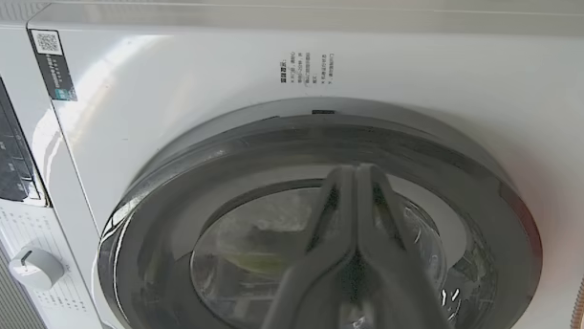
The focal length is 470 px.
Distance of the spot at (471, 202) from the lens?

15.7 inches

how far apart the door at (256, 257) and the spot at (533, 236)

11.6 inches

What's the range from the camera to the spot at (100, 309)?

23.6 inches

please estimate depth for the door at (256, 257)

21.6 inches

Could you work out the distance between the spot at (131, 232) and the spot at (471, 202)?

12.1 inches

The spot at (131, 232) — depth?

17.8 inches

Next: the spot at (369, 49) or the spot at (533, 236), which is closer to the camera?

the spot at (369, 49)

